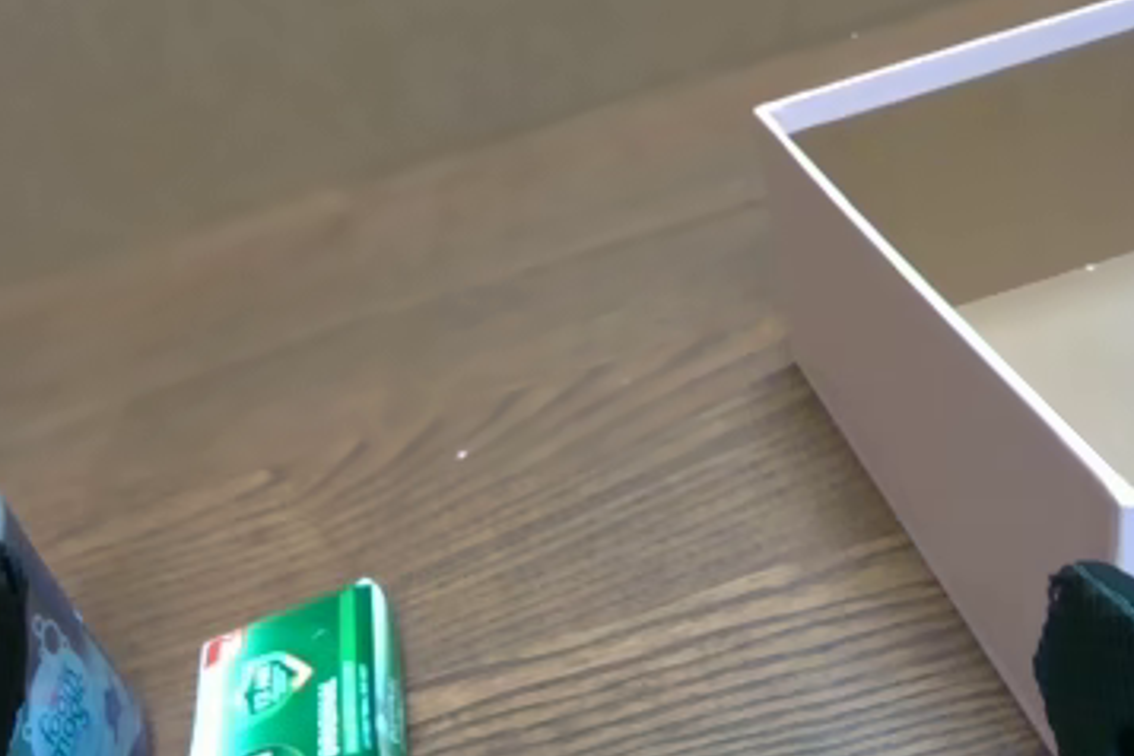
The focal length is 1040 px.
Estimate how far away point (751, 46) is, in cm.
62.6
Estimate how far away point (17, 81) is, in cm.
56.2
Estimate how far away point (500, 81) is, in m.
0.610
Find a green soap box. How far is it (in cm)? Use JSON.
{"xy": [303, 706], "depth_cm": 26.8}
